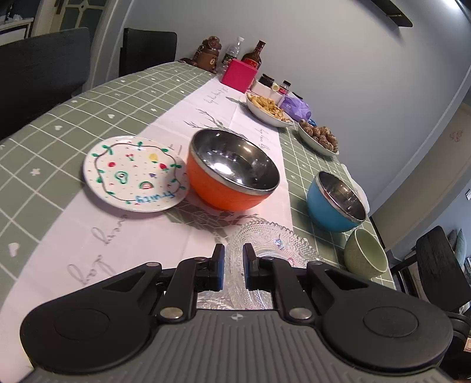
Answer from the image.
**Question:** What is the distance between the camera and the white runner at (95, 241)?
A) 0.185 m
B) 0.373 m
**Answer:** A

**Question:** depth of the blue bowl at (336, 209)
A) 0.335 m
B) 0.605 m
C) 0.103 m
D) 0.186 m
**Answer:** A

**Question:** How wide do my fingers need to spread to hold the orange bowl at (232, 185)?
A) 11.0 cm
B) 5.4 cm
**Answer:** A

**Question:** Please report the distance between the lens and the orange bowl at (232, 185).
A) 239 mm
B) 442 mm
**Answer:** A

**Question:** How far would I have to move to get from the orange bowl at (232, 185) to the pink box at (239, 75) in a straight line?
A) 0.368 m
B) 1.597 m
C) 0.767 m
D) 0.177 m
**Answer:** C

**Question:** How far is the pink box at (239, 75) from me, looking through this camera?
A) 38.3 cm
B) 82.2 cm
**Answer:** B

